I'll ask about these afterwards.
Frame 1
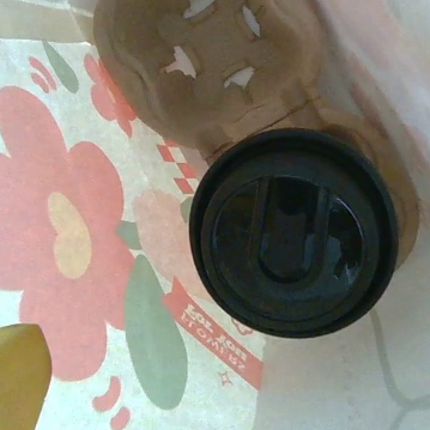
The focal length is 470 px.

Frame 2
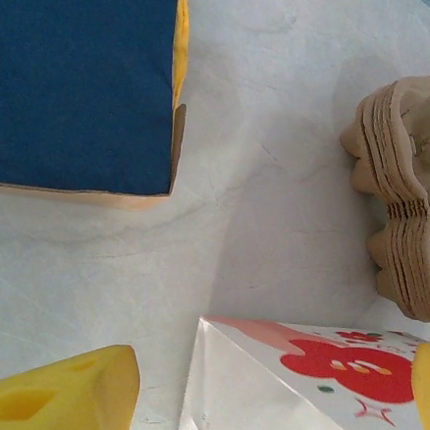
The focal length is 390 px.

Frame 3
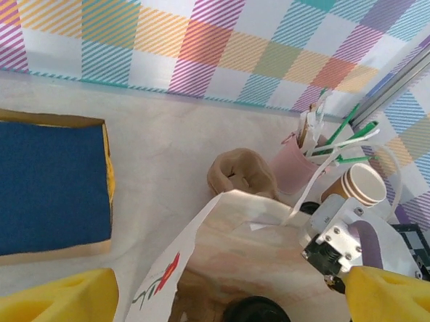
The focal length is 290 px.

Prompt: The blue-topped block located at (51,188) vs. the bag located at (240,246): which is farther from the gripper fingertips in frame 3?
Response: the blue-topped block

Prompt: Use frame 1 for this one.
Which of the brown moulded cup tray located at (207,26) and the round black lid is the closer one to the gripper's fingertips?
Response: the round black lid

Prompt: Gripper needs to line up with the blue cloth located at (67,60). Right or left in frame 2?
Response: left

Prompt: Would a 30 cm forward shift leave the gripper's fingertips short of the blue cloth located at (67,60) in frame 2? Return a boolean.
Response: false

